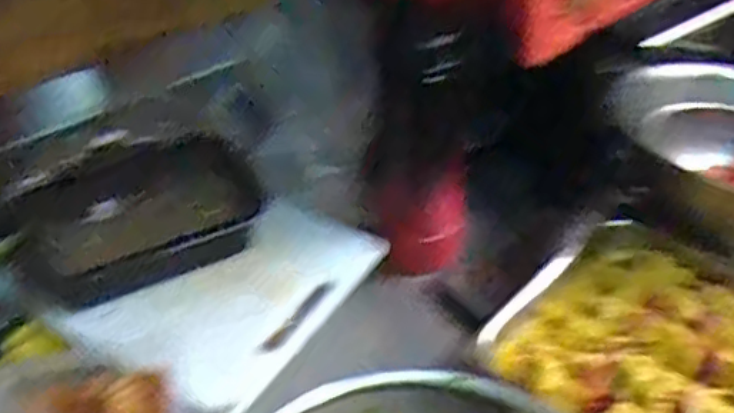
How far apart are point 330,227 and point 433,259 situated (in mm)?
98

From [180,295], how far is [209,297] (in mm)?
22

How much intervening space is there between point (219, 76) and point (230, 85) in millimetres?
13

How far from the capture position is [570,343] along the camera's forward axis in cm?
62.1

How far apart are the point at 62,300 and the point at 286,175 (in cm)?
22.0

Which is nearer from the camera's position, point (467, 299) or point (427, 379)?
point (427, 379)

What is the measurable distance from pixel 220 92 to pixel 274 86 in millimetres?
50

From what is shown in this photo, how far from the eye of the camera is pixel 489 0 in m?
0.659

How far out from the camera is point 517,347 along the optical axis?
618 millimetres

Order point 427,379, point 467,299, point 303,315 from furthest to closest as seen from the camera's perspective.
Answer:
point 467,299 → point 303,315 → point 427,379

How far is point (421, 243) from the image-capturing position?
0.716m

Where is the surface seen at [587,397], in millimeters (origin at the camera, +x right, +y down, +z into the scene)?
(158, 137, 568)

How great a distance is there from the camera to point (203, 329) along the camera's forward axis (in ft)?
2.002

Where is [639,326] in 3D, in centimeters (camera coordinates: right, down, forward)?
(21.3, 9.4, 62.2)

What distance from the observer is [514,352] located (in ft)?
2.019

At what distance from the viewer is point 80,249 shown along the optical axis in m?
0.637

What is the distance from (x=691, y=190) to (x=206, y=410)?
1.504ft

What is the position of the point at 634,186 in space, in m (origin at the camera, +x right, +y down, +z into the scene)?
(0.251, -0.019, 0.742)

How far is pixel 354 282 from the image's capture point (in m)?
0.650

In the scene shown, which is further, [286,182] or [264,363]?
[286,182]

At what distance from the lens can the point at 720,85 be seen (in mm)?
799

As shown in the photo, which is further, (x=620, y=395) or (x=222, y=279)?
(x=222, y=279)

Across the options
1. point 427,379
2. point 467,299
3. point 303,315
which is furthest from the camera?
point 467,299
